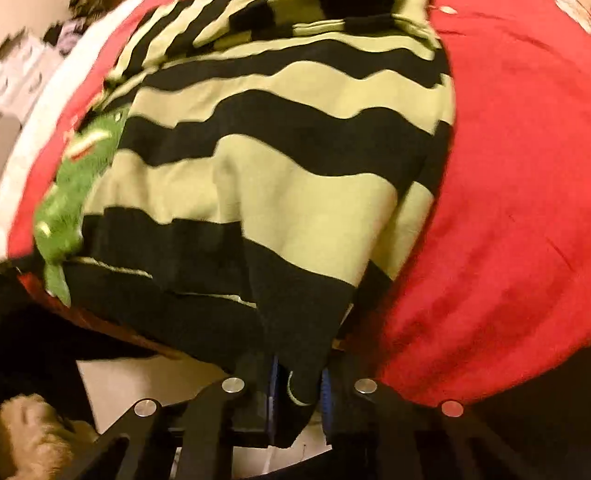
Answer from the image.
Operator: Estimate depth: the spot at pixel <466, 372>. Answer in cm.
Robot: 9.9 centimeters
Operator: what depth is the spot at pixel <463, 371> at
Answer in cm.
Robot: 9.9 centimeters
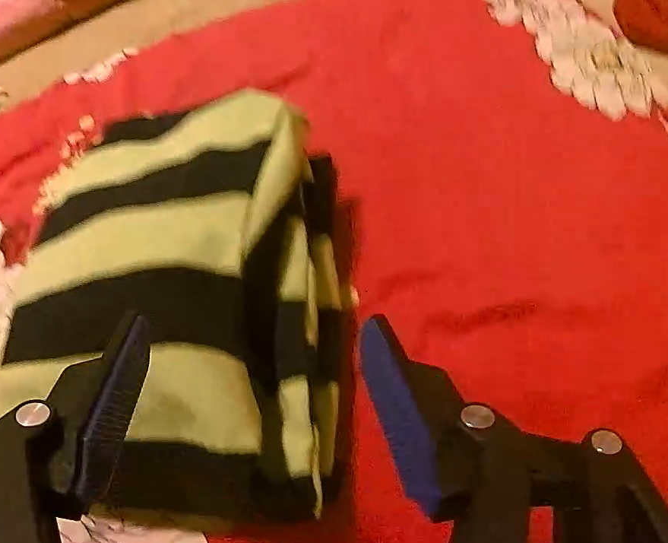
Operator: Estimate depth: the spot at pixel <158, 469>. Answer in cm.
Robot: 17.1 centimeters
Operator: what depth is the spot at pixel <517, 144> at
Answer in cm.
Robot: 28.0 centimeters
